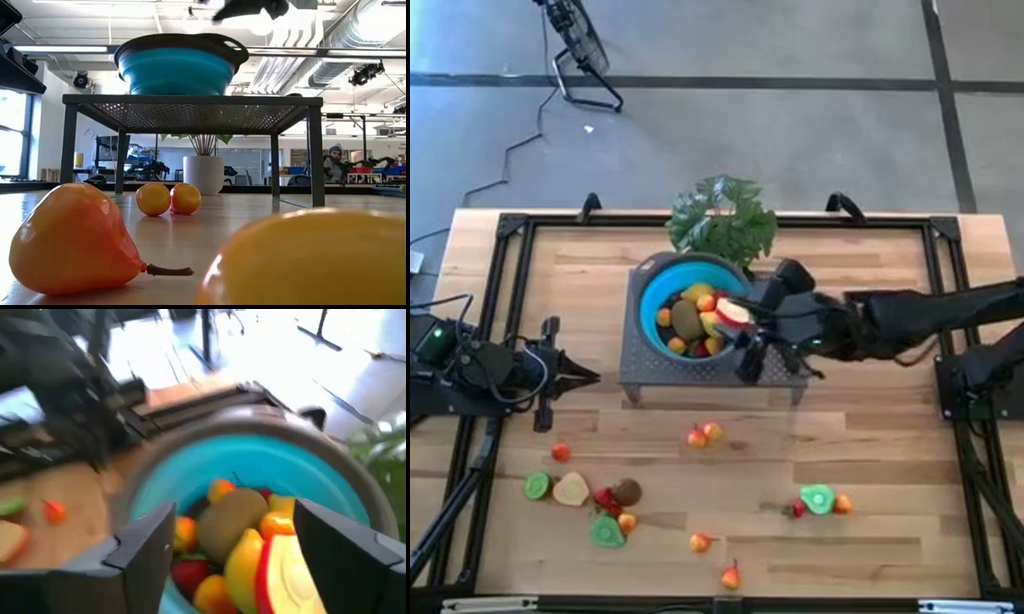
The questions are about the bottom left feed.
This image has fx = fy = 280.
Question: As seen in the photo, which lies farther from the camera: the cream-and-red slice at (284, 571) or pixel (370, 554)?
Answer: The cream-and-red slice at (284, 571)

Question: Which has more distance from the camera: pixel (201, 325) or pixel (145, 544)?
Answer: Pixel (201, 325)

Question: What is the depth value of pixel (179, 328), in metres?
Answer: Approx. 3.10 m

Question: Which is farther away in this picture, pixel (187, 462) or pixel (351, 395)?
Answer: Pixel (351, 395)

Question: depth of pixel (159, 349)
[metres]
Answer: Approx. 2.75 m

